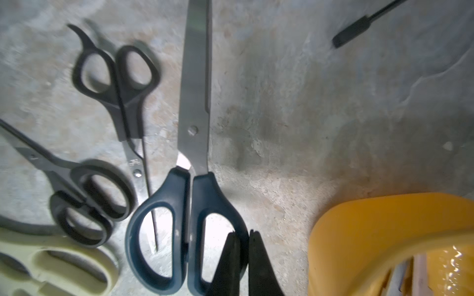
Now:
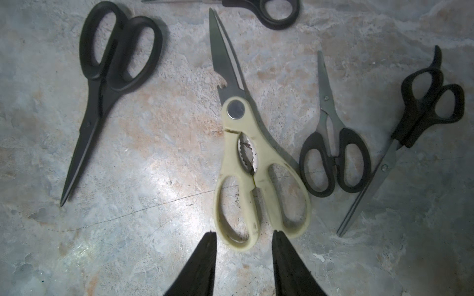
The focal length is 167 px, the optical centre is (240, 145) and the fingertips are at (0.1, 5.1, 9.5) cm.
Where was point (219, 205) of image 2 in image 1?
out of view
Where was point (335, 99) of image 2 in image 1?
[48, 146]
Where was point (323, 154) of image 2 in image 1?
[77, 205]
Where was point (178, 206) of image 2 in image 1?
out of view
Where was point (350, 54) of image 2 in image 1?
[21, 94]
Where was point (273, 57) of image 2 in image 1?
out of view
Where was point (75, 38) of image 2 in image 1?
out of view
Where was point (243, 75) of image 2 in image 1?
out of view
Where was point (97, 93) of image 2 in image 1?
out of view
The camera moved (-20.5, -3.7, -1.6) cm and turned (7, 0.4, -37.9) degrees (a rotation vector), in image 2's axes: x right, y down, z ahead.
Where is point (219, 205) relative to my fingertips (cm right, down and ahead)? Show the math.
Match in image 1: out of view, so can't triangulate
Estimated depth ~ 15.2 cm
Right of the camera ~ -2.0 cm
Down from the camera ~ 5.1 cm
From the fingertips = (right, down, depth) - fingertips = (-2.0, 5.1, 15.2) - (0.1, 5.1, 9.5) = (-2.1, 0.0, 5.7) cm
If I closed now, would that point be between the fingertips? no
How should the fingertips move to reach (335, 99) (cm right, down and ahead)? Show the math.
Match in image 1: (48, 146)
Lens distortion: small
With the camera's turn undone = (48, 146) rotated by (-7, -0.4, 37.9) degrees = (85, 49)
Shift in x = 85 - 335 = -250 px
Pixels from centre = 85 - 240 = -155 px
Depth = (focal length * move right - pixels from centre * move ahead) / shift = (167 * (-20.5) - (-155) * (-1.6)) / (-250) = (-3423.5 - 248) / (-250) = -3671.5 / (-250) = 14.7 cm
Right of the camera ~ 8.3 cm
Down from the camera ~ -3.9 cm
From the fingertips = (right, down, depth) - fingertips = (8.3, -3.9, 14.7) - (0.1, 5.1, 9.5) = (8.2, -9.0, 5.2) cm
If I closed now, would that point be between the fingertips? no
